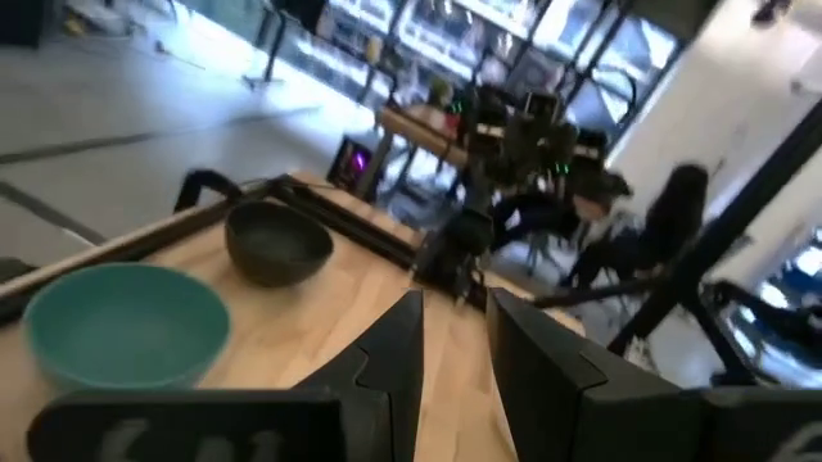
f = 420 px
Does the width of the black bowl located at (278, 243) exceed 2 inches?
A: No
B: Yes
B
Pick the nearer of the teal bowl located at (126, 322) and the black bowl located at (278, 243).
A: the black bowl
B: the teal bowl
B
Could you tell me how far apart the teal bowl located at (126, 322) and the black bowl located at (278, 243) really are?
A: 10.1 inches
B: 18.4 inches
A
